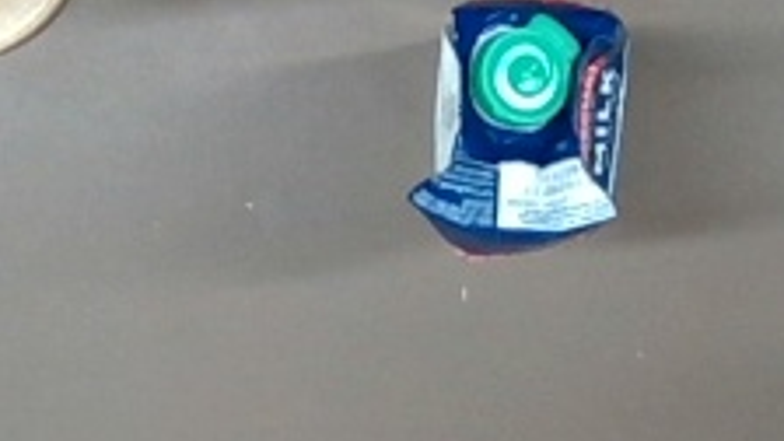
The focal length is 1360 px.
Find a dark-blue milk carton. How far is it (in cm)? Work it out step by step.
Pixel: (530, 96)
Edges: (508, 250), (532, 3)
Apparent span = sqrt((532 - 508)^2 + (250 - 3)^2) = 248 px
Physical span: about 7.9 cm
Depth = focal length * physical span / apparent span = 1360 * 7.9 / 248 = 43.3 cm
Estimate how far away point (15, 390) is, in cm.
64.8
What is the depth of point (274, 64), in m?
0.63
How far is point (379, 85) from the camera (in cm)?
62.5
